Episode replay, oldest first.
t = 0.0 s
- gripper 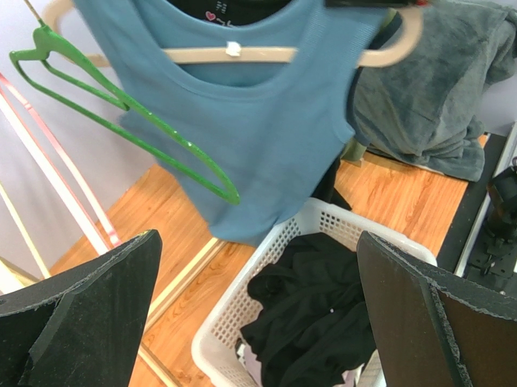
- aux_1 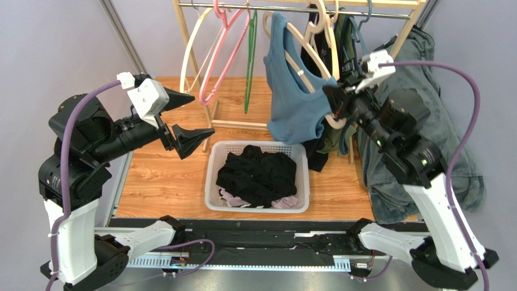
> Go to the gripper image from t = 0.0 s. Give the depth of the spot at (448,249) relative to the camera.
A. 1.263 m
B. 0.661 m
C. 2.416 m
B
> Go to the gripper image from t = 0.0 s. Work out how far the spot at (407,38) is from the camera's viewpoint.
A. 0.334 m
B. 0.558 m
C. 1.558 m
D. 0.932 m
A
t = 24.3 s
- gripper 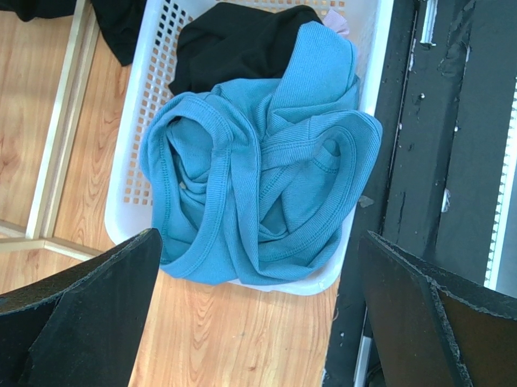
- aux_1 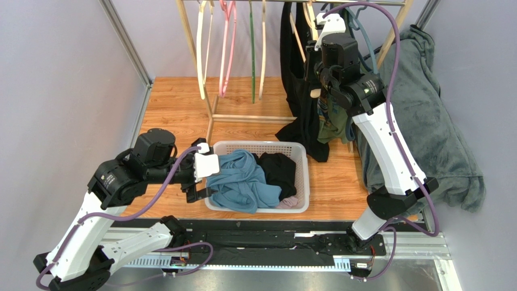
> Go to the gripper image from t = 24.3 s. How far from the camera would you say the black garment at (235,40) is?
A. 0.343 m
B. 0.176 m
A
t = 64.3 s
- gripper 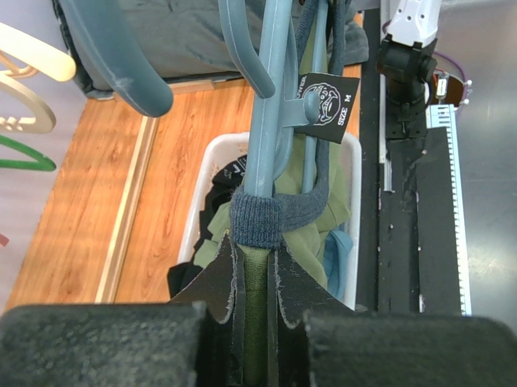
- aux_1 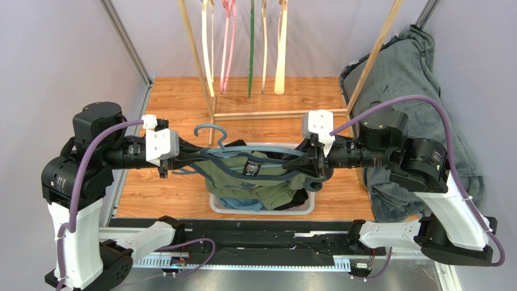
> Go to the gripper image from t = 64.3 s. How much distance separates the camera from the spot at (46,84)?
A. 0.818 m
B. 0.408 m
A
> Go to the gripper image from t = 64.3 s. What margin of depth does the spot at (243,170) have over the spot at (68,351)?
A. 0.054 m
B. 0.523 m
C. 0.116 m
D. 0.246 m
B
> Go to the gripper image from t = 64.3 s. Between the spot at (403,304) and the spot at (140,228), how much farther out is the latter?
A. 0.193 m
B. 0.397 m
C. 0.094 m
A
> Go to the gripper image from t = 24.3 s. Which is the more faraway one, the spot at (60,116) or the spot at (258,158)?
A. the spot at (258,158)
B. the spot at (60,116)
B
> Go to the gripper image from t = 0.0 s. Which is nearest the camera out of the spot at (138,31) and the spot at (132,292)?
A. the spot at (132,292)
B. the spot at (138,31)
A
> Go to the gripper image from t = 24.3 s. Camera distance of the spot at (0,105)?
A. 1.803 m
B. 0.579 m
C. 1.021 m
B
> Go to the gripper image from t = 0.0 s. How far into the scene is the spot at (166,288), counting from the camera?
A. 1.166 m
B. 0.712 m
B
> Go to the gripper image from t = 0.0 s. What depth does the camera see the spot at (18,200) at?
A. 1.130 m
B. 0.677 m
B
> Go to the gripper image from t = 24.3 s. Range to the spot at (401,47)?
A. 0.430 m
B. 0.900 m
A
